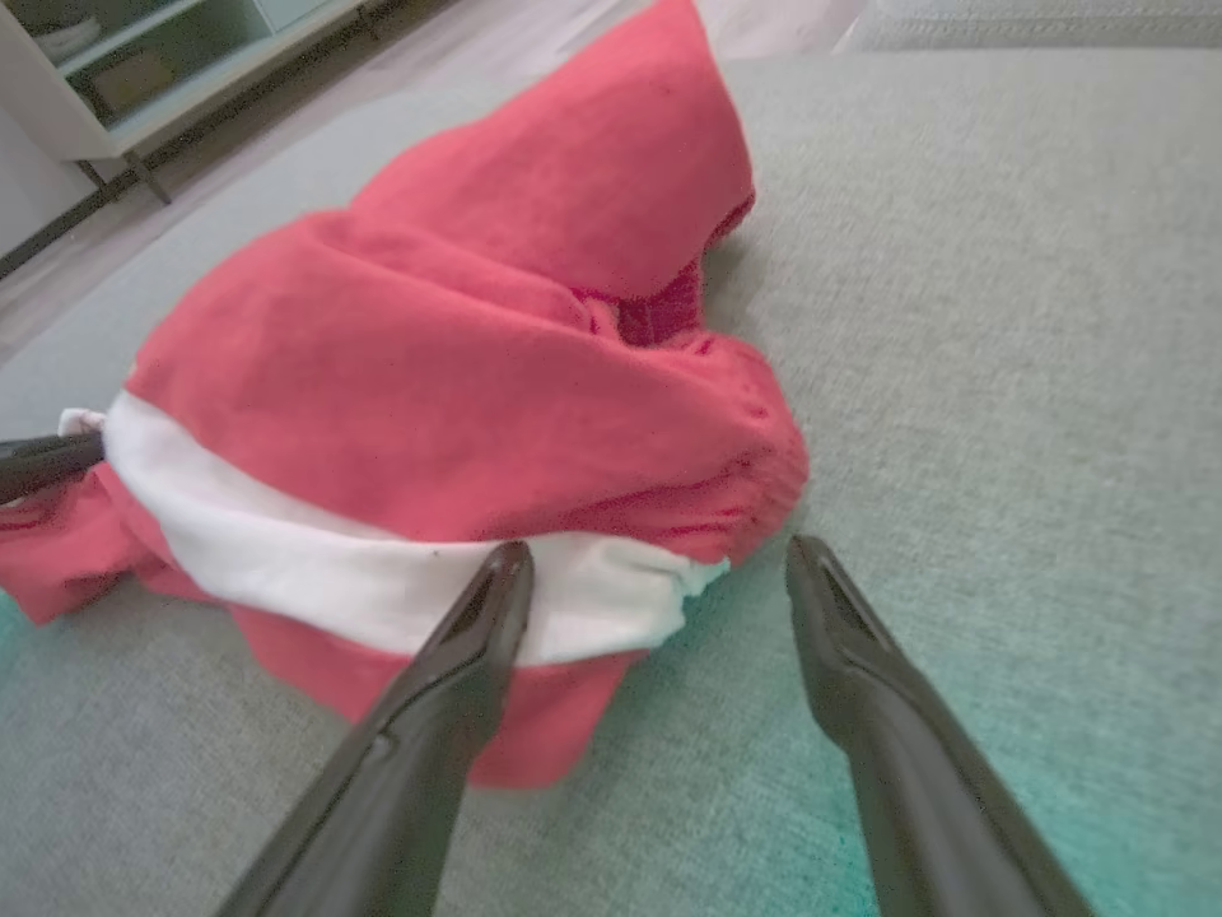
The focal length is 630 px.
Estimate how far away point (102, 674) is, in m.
0.178
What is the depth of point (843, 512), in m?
0.135
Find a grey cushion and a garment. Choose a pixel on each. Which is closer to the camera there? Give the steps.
Grey cushion: pixel (1087, 271), depth ≈ 15.5 cm
Garment: pixel (437, 383), depth ≈ 10.0 cm
Comparison: 10.0 < 15.5
Answer: garment
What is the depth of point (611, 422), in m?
0.102
